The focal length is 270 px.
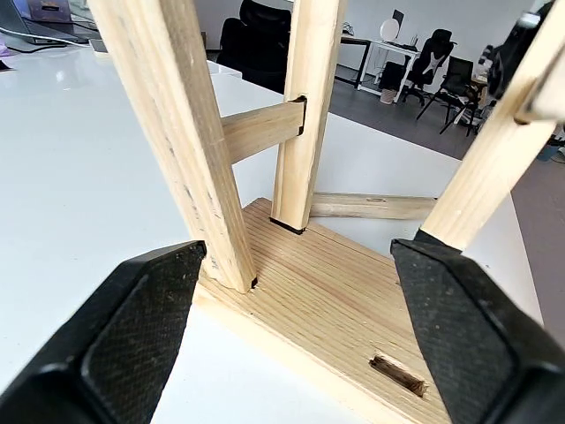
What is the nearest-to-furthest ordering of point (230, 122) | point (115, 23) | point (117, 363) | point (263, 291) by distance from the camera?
point (117, 363)
point (115, 23)
point (230, 122)
point (263, 291)

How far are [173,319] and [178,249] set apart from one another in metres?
0.020

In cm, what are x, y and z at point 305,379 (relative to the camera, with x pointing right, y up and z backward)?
(1.1, -10.5, -18.7)

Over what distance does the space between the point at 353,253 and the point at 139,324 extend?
8.84 inches

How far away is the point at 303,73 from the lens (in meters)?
0.201

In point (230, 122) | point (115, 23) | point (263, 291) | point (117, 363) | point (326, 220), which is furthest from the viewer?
point (326, 220)

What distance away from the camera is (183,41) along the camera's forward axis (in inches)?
4.03

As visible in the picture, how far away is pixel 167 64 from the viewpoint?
0.103m

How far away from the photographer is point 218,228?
0.159 meters

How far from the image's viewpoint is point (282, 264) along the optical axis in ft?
0.774

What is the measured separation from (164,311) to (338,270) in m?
0.189

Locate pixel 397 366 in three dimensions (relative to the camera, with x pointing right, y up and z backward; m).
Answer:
(0.072, -0.092, -0.179)

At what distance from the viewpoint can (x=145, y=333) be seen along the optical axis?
2.48 inches

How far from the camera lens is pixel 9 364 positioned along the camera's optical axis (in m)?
0.162

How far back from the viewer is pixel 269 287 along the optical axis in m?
0.214

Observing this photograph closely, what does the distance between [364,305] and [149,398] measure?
0.589ft

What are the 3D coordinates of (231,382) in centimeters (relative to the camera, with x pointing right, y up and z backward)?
(-3.9, -10.3, -18.0)

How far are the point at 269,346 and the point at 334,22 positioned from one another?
0.227 metres

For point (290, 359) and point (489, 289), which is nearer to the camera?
point (489, 289)

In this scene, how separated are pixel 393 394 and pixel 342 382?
0.031 m

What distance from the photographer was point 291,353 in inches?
7.16

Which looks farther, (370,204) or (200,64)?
(370,204)

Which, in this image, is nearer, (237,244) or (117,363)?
(117,363)
